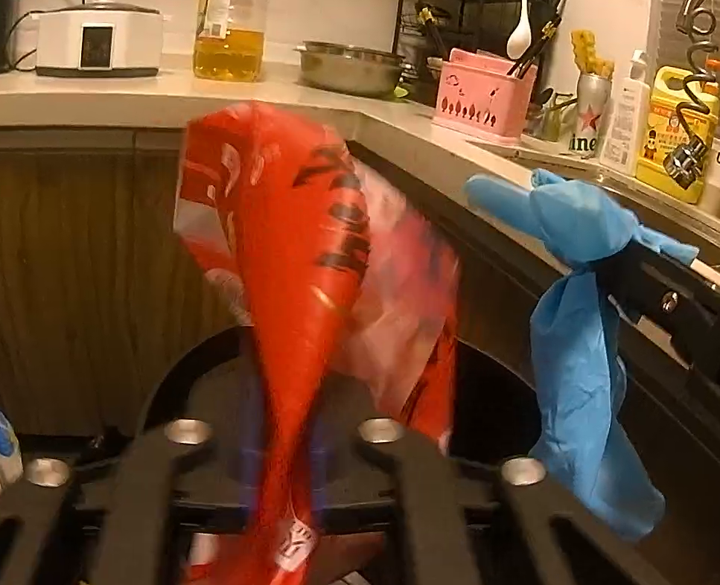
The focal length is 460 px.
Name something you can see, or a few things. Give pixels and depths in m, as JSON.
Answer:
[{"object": "white cooker", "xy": [99, 39], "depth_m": 0.639}, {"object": "oil bottle", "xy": [228, 13], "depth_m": 0.795}, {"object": "red snack wrapper", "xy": [302, 281], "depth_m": 0.097}, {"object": "countertop", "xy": [48, 102], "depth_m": 0.477}]

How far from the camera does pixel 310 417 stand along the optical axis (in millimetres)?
92

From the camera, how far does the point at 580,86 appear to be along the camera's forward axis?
81.1 cm

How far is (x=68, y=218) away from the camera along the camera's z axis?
584 millimetres

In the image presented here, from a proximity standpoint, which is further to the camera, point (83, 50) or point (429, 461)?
point (83, 50)

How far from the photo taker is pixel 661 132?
2.187 ft

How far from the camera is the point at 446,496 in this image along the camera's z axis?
0.232 ft

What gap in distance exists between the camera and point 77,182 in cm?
56.4

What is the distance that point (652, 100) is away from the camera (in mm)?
673

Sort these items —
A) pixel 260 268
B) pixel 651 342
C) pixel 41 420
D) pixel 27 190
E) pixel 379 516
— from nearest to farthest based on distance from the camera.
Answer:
pixel 379 516, pixel 260 268, pixel 651 342, pixel 27 190, pixel 41 420

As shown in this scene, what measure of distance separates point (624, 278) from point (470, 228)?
14.67 inches

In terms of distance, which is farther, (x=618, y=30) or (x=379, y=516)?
(x=618, y=30)

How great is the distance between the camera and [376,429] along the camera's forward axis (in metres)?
0.09

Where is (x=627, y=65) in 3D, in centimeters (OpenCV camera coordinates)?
(58.3, -43.7, 75.9)

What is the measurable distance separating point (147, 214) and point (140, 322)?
19.9 cm

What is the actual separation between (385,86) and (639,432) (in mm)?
938

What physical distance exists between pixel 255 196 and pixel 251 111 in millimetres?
26

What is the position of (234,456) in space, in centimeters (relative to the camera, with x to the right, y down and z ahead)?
(-2.2, 3.1, 7.9)
